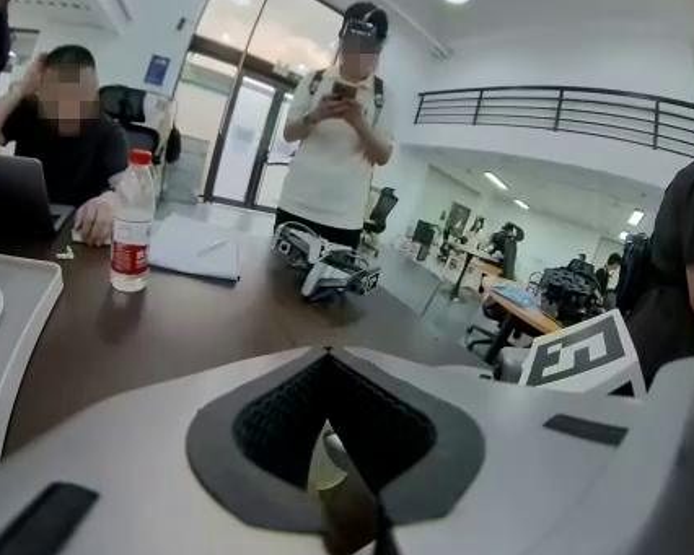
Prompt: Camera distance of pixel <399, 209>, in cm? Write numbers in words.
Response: Five hundred fifty centimetres

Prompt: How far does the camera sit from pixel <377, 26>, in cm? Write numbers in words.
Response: Fifty-four centimetres

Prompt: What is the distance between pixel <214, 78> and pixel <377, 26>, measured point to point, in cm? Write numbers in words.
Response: Three hundred seventy-nine centimetres

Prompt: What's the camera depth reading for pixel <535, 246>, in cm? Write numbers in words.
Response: Four hundred thirty-two centimetres

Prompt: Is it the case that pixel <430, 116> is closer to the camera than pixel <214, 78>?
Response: No

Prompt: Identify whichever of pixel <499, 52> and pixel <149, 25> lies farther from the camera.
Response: Pixel <499, 52>

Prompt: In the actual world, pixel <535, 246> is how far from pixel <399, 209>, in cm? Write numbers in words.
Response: Two hundred ninety-eight centimetres

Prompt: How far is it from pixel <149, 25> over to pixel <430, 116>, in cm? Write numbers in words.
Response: Five hundred thirty-three centimetres

